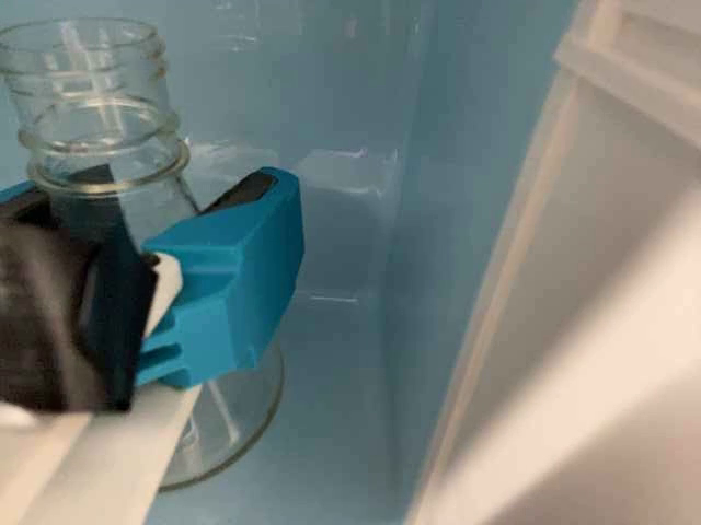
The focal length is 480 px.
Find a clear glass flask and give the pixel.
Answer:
(98,120)

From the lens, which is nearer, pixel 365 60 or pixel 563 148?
pixel 563 148

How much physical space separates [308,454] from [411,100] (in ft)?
0.470

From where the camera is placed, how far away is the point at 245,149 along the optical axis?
206 millimetres

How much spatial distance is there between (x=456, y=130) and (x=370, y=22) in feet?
0.236

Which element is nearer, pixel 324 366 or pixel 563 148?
pixel 563 148

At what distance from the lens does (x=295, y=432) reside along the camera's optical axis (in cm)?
18.4

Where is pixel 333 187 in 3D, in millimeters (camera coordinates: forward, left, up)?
(216, 6, 34)

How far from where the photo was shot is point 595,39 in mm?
70

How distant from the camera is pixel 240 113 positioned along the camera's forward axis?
19.8 cm

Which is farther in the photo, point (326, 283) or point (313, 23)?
point (326, 283)

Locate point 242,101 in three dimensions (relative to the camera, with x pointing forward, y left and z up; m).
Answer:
(0.195, 0.042, 0.066)

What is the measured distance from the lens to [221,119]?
0.199 meters

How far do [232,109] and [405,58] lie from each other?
2.85 inches

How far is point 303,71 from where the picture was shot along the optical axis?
0.188 meters

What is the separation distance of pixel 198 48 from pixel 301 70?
3.9 centimetres

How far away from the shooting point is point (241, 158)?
0.208m

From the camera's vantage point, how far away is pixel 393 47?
183 millimetres
